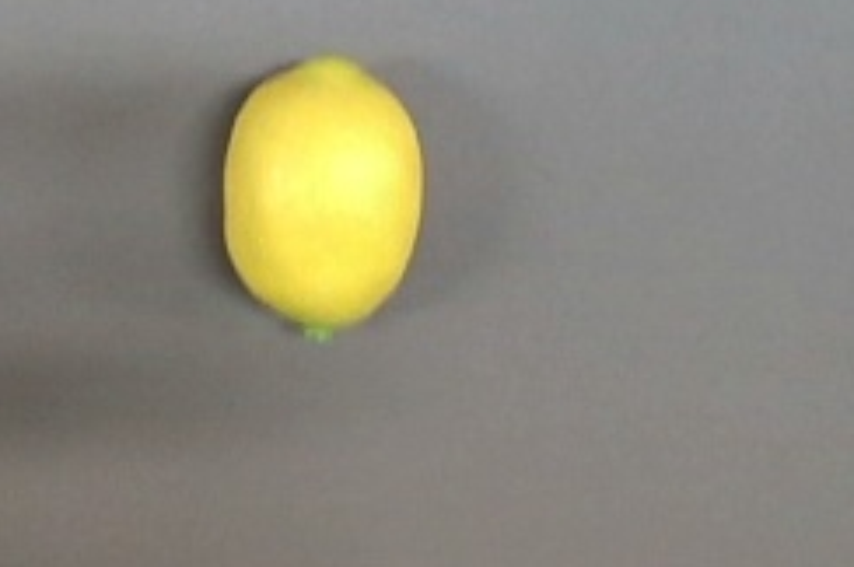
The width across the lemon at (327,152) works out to 61 mm.
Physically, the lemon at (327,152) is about 88 mm in length.
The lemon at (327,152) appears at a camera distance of 409 mm.
